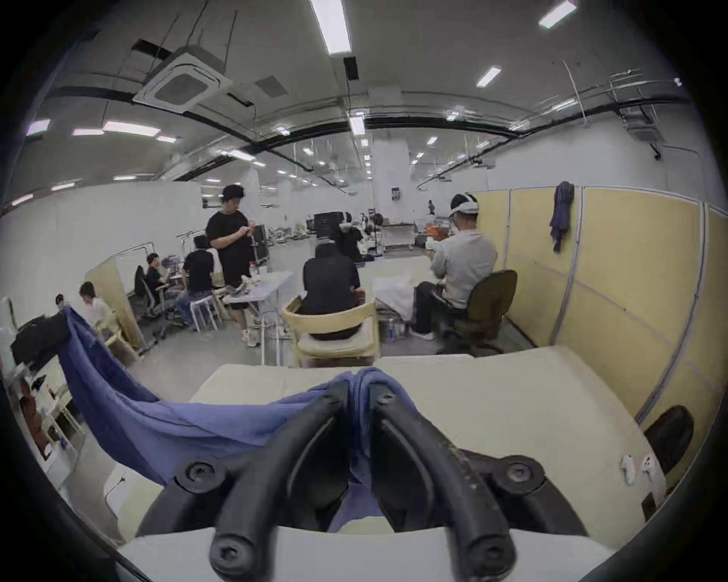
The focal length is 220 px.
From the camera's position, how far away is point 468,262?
4.280ft

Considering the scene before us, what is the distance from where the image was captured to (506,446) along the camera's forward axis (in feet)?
1.57

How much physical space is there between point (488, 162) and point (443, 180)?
2.58 m

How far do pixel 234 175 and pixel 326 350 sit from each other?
26.138 feet

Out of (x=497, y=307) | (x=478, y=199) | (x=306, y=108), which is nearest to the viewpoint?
(x=497, y=307)

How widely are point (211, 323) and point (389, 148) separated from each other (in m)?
6.21

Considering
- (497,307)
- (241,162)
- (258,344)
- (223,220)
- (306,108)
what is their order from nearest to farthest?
(497,307) → (223,220) → (258,344) → (306,108) → (241,162)

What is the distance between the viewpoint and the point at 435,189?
6.34 meters

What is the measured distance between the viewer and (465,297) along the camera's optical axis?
1.36 metres

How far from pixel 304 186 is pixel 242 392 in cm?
766.7

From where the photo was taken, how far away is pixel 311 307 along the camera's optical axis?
129.0 centimetres

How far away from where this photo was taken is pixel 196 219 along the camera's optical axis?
15.524 ft

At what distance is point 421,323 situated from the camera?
6.329 feet

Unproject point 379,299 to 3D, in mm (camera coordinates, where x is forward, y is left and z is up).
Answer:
(1919, -135, -71)

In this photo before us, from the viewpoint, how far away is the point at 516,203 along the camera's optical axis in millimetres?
1683

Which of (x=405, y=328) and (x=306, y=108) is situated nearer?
(x=405, y=328)

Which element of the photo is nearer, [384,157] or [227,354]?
[227,354]

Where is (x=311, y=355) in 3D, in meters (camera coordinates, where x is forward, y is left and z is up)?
(1.243, 0.320, -0.391)

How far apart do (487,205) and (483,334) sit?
1.74 meters

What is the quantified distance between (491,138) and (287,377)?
350.14 inches

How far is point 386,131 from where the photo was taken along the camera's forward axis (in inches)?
205.36

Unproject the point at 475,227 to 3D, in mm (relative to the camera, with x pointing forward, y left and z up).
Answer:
(1340, -779, 449)

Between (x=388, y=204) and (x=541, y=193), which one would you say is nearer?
(x=541, y=193)
